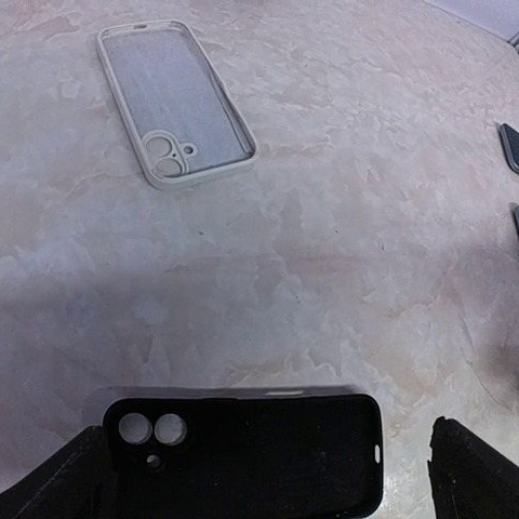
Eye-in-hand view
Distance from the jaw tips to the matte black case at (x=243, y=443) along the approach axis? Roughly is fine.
roughly 2 inches
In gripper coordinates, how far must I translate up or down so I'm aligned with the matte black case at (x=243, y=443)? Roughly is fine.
down: 3 inches
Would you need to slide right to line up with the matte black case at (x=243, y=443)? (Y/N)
N
